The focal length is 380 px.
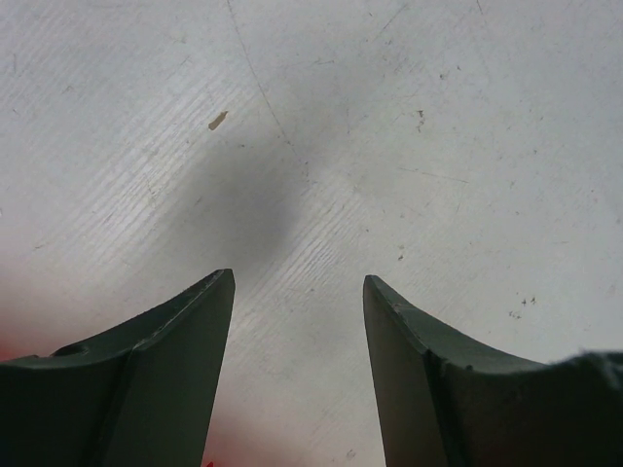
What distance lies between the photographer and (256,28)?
0.626ft

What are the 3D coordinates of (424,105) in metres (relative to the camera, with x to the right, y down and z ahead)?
(0.066, -0.076, 0.217)

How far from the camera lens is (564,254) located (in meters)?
0.261

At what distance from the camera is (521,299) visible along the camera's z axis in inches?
10.30

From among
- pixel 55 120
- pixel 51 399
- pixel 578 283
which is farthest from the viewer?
pixel 578 283

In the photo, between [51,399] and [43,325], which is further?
[43,325]

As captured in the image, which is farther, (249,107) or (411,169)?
(411,169)

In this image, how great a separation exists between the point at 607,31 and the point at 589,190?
0.316ft

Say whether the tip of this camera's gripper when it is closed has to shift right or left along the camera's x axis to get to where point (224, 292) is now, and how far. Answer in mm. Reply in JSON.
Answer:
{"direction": "left", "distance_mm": 26}

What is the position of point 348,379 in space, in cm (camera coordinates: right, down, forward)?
(2.5, 9.2, 24.7)

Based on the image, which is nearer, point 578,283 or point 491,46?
point 491,46

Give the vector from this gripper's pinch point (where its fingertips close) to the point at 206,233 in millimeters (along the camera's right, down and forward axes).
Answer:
(-51, -19, 59)

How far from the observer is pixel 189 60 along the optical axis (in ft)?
0.616

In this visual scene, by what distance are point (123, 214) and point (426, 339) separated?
17.0 centimetres

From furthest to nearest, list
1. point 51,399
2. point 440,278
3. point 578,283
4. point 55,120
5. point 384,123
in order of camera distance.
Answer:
point 578,283 → point 440,278 → point 384,123 → point 55,120 → point 51,399

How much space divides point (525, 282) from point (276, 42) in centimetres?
21.9

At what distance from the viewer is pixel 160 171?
196 mm

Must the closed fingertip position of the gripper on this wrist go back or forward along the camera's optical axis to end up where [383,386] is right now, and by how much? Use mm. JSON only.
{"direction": "back", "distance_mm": 42}

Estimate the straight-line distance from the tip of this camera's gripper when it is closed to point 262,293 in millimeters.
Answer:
77

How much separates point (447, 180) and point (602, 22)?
133 mm

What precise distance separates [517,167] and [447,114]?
6.0 cm

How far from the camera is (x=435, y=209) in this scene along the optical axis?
23.3 centimetres

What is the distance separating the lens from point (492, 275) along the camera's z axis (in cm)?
25.2

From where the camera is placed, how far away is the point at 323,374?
24.3 cm

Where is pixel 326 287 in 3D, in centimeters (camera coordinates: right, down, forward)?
(1.0, 3.0, 23.0)

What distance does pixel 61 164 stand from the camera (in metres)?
0.186

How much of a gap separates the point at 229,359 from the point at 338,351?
0.221 ft
